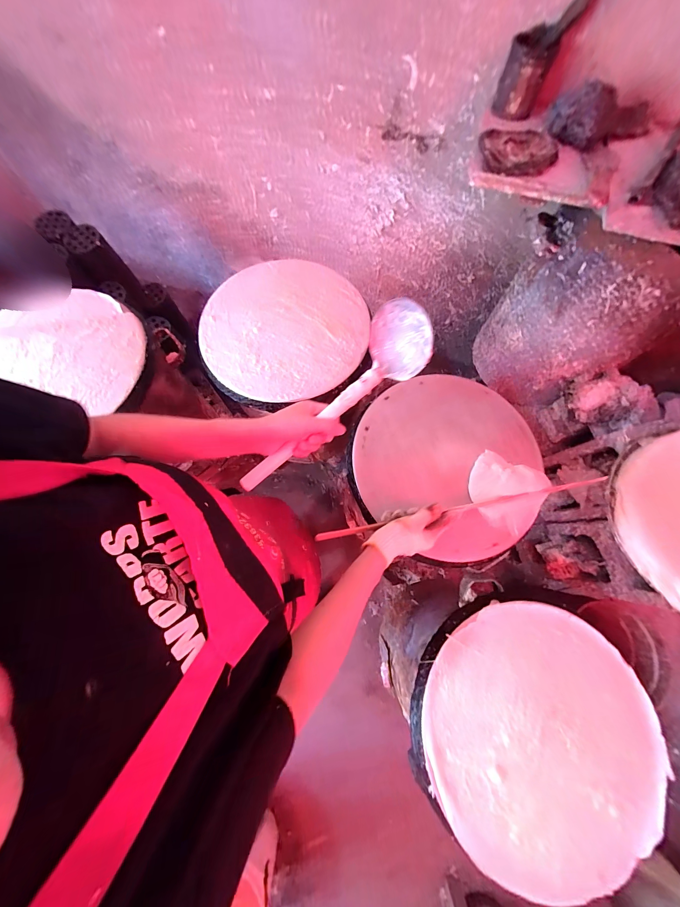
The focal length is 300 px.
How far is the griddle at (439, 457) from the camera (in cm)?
60.4
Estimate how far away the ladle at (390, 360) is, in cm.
40.4
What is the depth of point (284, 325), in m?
0.665
